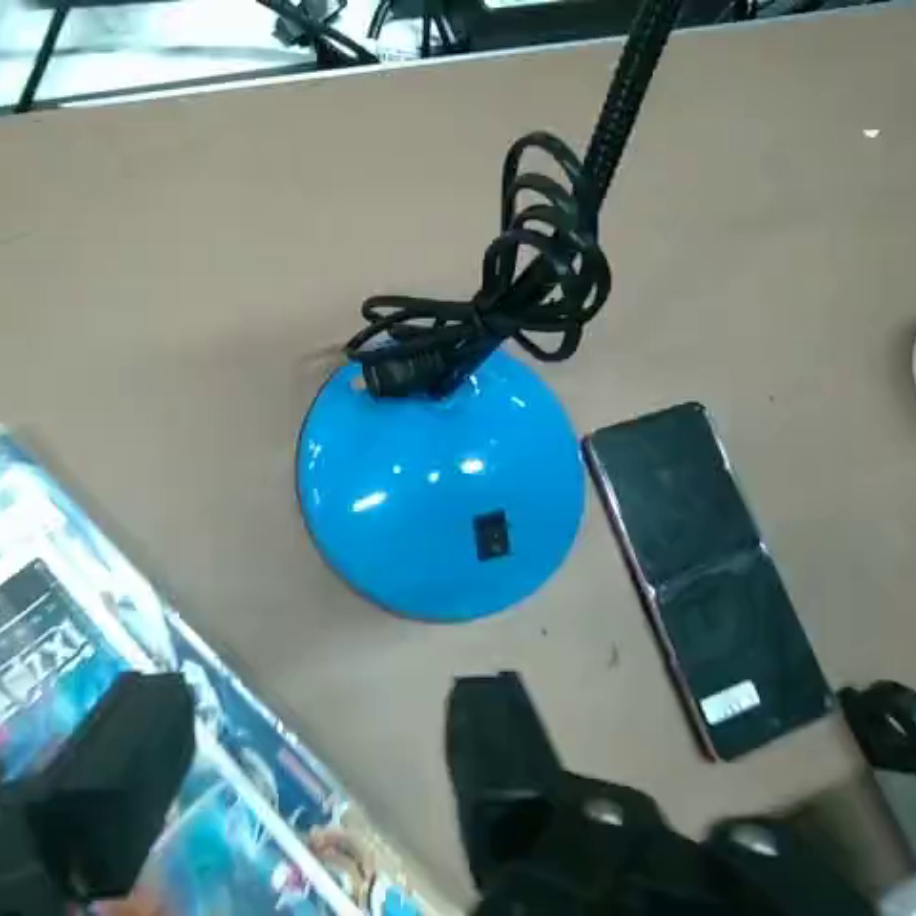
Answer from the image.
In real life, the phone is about 16.6 centimetres long.
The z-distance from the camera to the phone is 35.7 centimetres.
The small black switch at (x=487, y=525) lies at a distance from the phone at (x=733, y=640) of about 14.7 centimetres.
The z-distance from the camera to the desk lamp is 35.3 centimetres.
